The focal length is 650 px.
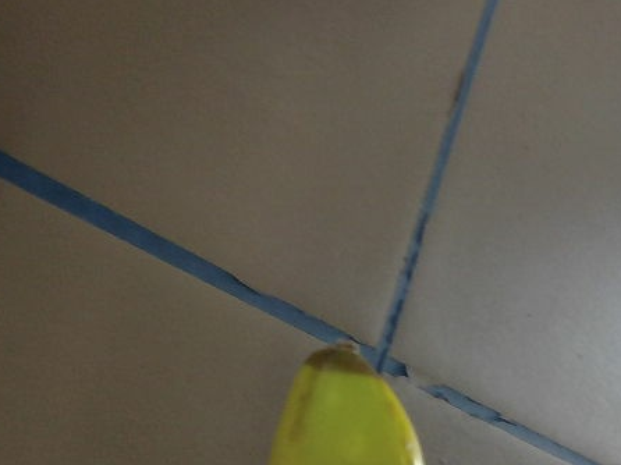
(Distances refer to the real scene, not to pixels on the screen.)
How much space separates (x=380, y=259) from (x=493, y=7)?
0.20 metres

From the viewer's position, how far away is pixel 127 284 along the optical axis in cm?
30.0

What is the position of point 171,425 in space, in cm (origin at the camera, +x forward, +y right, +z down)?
(31.2, -6.8, 9.5)

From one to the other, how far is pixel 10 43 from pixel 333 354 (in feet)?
0.70

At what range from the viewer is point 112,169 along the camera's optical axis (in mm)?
296

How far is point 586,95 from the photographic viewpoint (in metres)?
0.52

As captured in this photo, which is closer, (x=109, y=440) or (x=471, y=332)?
(x=109, y=440)

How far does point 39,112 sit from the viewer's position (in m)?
0.28

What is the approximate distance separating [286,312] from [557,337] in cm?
25.4

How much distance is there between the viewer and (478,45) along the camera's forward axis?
44.4 centimetres

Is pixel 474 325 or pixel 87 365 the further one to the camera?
pixel 474 325

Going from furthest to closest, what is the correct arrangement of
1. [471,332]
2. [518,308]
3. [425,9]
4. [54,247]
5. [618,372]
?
1. [618,372]
2. [518,308]
3. [471,332]
4. [425,9]
5. [54,247]

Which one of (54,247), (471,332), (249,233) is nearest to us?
(54,247)

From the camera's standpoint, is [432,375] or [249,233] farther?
[432,375]

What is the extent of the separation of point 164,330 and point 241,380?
0.170ft

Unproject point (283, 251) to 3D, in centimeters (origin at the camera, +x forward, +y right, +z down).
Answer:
(35.2, -1.5, 1.0)

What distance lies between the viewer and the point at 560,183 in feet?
1.64

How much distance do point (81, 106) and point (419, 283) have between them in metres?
0.23

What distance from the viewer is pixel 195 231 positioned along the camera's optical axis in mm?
321

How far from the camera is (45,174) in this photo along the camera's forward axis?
27.9 centimetres

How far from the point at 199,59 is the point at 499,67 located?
23.0cm

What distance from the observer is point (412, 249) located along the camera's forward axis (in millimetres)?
409

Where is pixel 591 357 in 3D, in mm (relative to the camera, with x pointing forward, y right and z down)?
(527, 228, 101)
